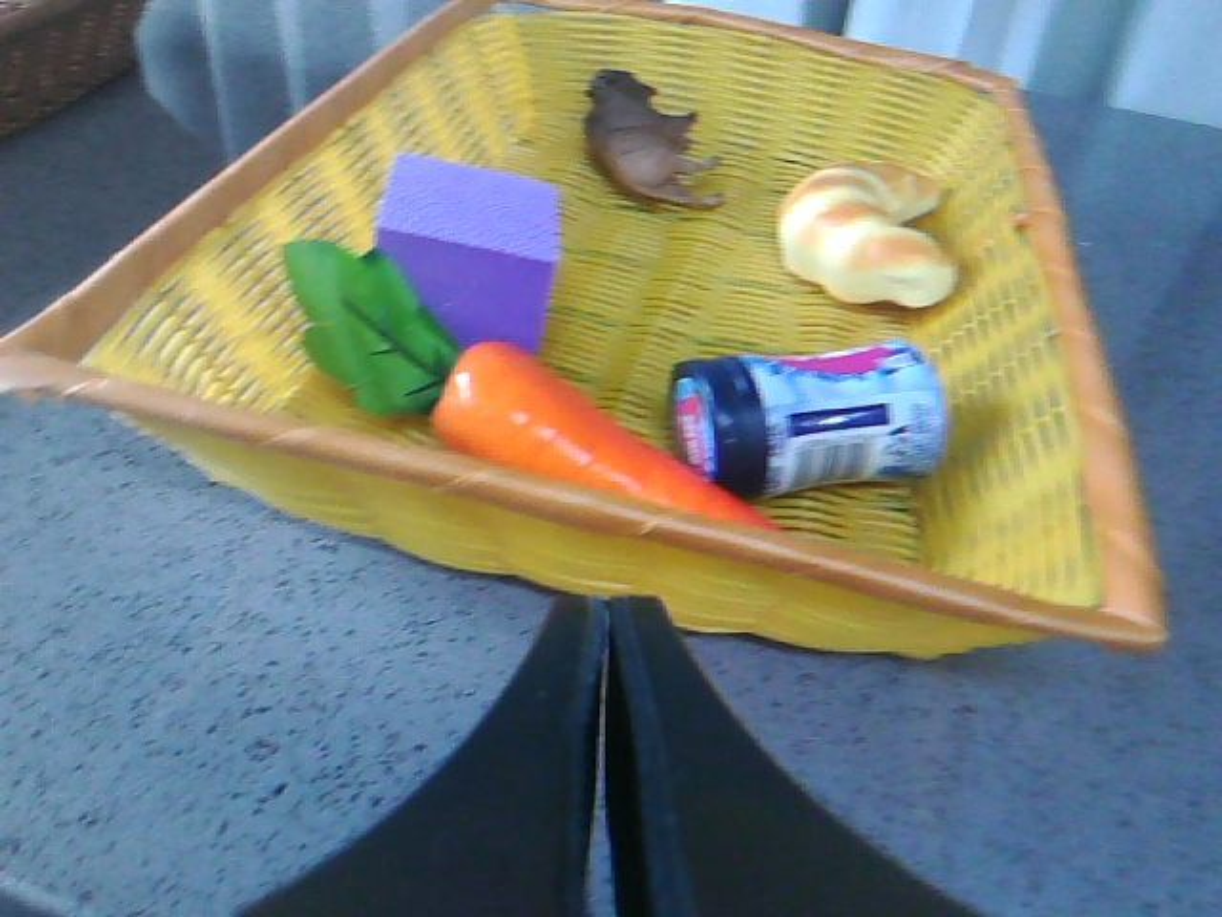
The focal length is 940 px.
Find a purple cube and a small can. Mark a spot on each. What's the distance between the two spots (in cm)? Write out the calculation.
Purple cube: pixel (468, 230), depth ~ 31.6 cm
Small can: pixel (766, 425), depth ~ 29.1 cm
Gap in the image plane ~ 11.6 cm
Depth gap = 31.6 - 29.1 = 2.5 cm
Straight-line distance = sqrt(gap in the image plane**2 + depth gap**2) = sqrt(11.6**2 + 2.5**2) = 11.9 cm
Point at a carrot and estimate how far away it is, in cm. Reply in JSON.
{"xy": [506, 411], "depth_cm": 28.9}
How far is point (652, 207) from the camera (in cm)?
47.6
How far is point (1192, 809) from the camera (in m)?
0.264
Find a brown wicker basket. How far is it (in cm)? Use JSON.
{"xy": [62, 46], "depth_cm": 48.5}
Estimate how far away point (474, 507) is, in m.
0.238
